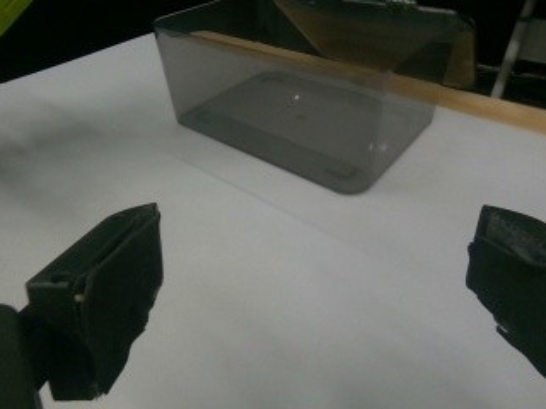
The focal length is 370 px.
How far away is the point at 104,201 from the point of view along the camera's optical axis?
0.30m

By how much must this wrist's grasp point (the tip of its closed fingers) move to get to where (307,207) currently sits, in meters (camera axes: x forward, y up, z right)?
(0.171, 0.004, 0.017)

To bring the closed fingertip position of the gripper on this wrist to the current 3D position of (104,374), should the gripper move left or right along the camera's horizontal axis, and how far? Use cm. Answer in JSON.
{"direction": "left", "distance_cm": 4.1}

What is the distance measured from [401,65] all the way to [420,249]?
12.3cm

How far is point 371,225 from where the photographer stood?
0.871 ft

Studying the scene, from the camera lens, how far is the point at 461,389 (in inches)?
7.04

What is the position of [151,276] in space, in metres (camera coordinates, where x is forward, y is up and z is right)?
(0.083, -0.016, -0.027)

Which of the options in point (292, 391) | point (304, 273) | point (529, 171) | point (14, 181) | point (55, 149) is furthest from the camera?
point (55, 149)

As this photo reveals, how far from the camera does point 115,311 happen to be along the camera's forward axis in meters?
0.07

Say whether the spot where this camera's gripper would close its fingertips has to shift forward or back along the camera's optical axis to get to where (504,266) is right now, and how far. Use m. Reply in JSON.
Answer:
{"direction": "back", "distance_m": 0.035}

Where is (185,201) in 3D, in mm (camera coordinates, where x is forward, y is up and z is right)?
(296, 2, -70)

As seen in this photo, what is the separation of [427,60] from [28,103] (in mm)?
449

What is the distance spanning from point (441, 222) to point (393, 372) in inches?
4.76

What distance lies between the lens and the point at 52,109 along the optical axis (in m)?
0.43

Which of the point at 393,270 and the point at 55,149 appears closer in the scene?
the point at 393,270

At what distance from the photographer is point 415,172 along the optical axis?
1.008ft

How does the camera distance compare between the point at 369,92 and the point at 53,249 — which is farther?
the point at 53,249

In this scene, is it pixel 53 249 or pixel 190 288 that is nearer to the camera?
pixel 190 288

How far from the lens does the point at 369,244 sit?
0.826 feet

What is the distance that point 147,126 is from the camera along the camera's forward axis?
39.1 cm

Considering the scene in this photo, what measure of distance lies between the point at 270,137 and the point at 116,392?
20.7 centimetres

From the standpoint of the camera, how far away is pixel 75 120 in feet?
1.34

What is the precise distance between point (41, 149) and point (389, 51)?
36.3cm

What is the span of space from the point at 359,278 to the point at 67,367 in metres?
0.19

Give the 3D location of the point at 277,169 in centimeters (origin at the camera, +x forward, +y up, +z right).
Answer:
(32.2, 3.0, 0.4)

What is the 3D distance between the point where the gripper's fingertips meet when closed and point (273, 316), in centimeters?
11.9

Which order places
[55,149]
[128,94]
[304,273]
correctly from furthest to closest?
[128,94], [55,149], [304,273]
